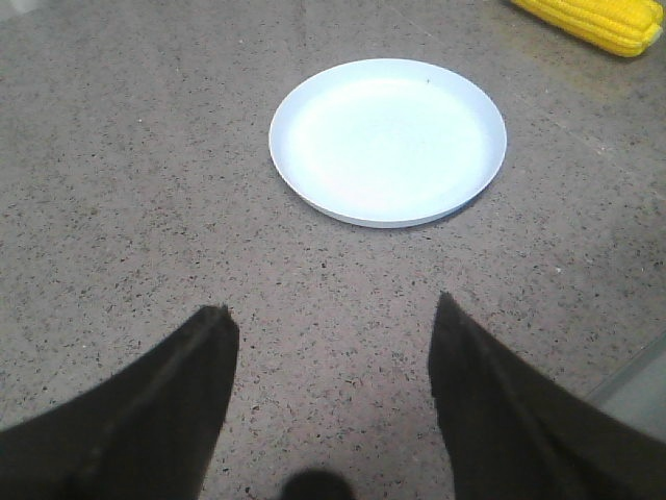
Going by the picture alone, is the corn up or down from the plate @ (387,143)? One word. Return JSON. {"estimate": "up"}
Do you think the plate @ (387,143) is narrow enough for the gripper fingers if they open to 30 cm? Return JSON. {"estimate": true}
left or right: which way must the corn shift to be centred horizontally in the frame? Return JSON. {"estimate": "left"}
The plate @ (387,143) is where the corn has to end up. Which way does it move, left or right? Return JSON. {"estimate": "left"}
